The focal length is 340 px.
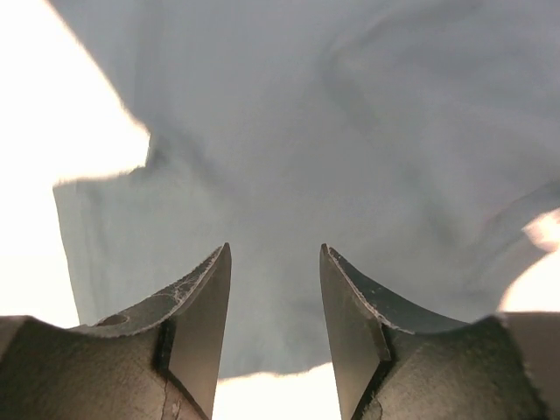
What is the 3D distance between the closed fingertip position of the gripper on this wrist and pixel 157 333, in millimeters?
87

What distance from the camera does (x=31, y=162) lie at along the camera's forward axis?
0.277 metres

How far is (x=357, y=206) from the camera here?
0.274 meters

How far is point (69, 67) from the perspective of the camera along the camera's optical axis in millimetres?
269

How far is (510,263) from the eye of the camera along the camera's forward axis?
10.89 inches

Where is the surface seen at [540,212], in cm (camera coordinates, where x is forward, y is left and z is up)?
(27.2, -21.1, -0.1)

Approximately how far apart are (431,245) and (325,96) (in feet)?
0.482

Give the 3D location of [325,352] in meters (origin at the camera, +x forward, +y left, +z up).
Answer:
(0.286, -0.040, -0.119)

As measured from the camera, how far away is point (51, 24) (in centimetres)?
26.6

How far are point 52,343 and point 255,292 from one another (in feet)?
0.818

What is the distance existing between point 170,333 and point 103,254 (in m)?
0.246

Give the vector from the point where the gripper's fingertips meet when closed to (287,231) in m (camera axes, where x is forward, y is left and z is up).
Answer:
(0.128, -0.009, 0.004)

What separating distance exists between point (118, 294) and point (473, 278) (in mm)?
295

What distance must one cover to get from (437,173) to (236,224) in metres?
0.166

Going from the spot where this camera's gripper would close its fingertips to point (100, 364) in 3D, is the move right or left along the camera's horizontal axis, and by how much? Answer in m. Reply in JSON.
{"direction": "left", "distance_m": 0.023}

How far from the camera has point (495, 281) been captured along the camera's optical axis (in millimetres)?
278

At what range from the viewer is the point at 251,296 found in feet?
0.928

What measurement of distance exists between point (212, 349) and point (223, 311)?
21 millimetres

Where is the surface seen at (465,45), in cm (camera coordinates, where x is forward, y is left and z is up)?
(26.1, -14.5, 12.7)

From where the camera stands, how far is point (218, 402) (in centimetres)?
29.2

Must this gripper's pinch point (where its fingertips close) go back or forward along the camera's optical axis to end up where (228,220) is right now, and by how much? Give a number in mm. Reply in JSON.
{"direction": "forward", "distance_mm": 128}

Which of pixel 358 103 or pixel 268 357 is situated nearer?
pixel 358 103

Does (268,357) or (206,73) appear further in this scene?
(268,357)

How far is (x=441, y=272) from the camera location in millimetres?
278
